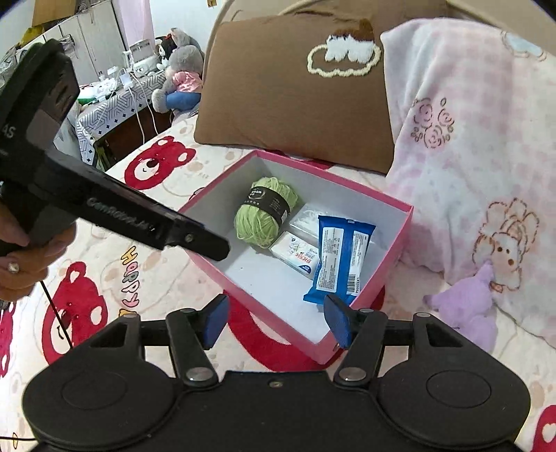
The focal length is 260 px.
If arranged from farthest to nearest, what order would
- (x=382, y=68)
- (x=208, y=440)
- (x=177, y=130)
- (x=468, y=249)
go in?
(x=177, y=130), (x=382, y=68), (x=468, y=249), (x=208, y=440)

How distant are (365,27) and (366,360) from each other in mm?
483

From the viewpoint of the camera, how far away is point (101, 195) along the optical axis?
0.329ft

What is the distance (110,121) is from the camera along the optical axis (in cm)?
99.7

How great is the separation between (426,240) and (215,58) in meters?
0.706

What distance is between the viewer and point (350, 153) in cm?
45.8

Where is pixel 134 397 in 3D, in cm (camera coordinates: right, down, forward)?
(-3.2, 3.5, 4.4)

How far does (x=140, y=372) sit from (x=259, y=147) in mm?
622

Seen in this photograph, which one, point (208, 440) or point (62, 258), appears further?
point (62, 258)

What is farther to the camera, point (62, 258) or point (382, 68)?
point (62, 258)

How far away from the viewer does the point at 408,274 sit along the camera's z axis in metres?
0.348

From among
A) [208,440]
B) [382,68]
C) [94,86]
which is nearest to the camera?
[208,440]

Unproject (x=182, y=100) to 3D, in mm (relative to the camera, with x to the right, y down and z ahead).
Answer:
(-420, -638, 1001)

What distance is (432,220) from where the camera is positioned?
29.7cm

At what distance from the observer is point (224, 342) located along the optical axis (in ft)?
1.124

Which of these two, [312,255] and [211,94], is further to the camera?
[211,94]

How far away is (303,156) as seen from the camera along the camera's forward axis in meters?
0.551

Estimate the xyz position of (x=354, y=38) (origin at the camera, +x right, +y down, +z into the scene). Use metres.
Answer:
(0.137, -0.350, 0.331)

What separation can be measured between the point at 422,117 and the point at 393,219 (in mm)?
152

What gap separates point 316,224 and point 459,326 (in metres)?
0.265

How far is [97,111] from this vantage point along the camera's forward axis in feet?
3.011

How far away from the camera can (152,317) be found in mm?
387

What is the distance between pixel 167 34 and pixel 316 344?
1.636 meters
